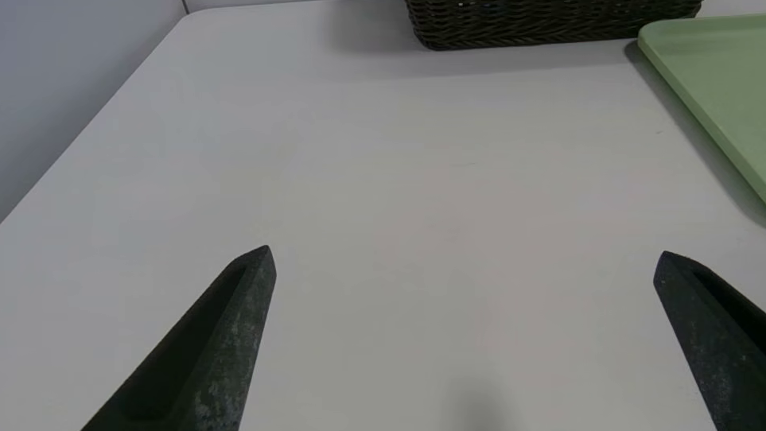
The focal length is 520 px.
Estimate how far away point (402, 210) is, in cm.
28.2
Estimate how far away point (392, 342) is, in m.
0.219
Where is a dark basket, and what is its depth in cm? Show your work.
Location: (464, 19)
Edges: (411, 20), (656, 20)
Size in the image = 656 − 411 = 245 px
Physical size ≈ 20.1 cm
Depth = focal length × physical size / size in the image = 520 × 20.1 / 245 = 42.7 cm
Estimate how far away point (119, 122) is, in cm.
37.8
